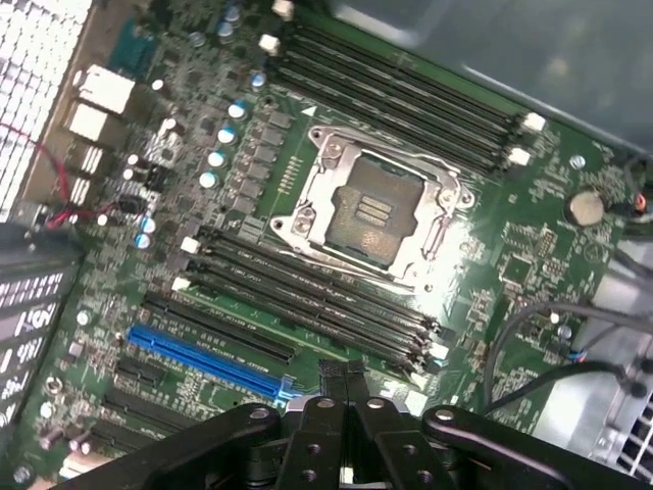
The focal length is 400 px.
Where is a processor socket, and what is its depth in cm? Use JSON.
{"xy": [378, 203], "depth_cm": 22.9}
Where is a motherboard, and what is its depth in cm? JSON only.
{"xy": [332, 198], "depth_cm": 22.7}
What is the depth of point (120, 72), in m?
0.216
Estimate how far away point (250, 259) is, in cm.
23.0
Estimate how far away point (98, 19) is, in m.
0.192
